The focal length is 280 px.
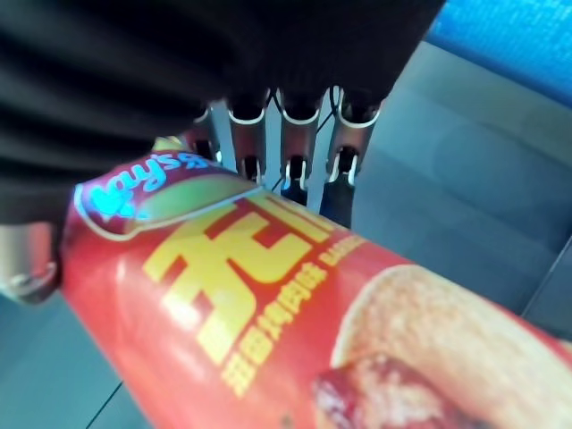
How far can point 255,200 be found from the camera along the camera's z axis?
0.086m

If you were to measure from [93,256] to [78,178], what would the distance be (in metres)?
0.027

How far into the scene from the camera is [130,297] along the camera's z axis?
2.81 inches

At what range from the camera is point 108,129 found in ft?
0.171

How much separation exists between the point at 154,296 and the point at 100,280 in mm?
19

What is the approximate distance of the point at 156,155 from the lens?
9.7 cm

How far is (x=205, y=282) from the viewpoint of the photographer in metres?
0.067

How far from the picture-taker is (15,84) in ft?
0.139

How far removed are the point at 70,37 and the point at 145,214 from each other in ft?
0.160

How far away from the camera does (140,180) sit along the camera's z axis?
0.291 feet

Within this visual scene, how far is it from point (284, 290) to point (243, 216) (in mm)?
27

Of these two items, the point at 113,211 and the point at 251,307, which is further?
the point at 113,211

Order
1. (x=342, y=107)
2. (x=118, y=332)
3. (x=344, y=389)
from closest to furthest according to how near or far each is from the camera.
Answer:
(x=344, y=389)
(x=118, y=332)
(x=342, y=107)

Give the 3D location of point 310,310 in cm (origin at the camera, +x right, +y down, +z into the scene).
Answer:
(0.8, 1.8, 6.0)

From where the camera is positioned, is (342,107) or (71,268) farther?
(342,107)

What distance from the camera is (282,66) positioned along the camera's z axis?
6.5 centimetres

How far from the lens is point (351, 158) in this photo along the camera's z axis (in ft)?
0.399

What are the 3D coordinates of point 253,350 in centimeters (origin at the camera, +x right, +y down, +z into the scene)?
(-0.4, 2.5, 5.7)

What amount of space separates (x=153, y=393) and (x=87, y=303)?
1.27 inches

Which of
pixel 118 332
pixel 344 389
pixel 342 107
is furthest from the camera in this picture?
pixel 342 107

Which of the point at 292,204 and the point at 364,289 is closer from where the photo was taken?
the point at 364,289

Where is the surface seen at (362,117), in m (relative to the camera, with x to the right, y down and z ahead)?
(0.033, -0.041, 0.105)
